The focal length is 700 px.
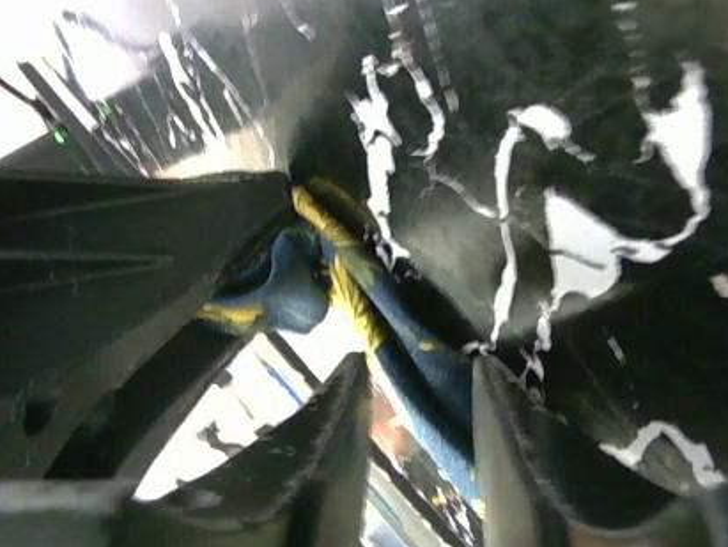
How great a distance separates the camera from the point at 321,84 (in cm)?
13.3

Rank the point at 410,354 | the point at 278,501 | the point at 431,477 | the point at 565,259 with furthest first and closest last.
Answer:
the point at 431,477 → the point at 410,354 → the point at 565,259 → the point at 278,501

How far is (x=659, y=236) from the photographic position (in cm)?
7.8

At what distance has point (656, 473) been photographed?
4.52 inches

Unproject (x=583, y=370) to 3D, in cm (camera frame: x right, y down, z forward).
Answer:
(3.7, 1.7, 11.5)

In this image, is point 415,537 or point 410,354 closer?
point 410,354

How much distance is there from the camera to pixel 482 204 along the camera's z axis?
0.109 meters

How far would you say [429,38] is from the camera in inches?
3.69

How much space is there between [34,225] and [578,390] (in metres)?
0.134

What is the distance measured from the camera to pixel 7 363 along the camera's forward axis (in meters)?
0.156

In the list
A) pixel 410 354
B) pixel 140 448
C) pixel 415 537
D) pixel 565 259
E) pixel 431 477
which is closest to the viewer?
pixel 565 259

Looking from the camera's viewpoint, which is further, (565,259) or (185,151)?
(185,151)

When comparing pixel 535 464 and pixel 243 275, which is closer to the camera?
pixel 535 464

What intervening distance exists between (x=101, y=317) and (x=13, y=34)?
0.478 m

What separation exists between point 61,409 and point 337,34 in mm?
95

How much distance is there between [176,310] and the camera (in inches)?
6.52

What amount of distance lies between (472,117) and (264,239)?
0.093 metres

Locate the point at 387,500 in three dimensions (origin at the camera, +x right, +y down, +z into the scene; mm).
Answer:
(14, 134, 409)

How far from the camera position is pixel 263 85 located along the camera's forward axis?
160 mm

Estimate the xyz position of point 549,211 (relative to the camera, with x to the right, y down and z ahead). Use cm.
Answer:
(2.6, -0.9, 9.4)

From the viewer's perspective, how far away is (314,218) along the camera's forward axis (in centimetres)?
17.6

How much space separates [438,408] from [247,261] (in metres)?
0.060

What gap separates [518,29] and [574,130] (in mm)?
13
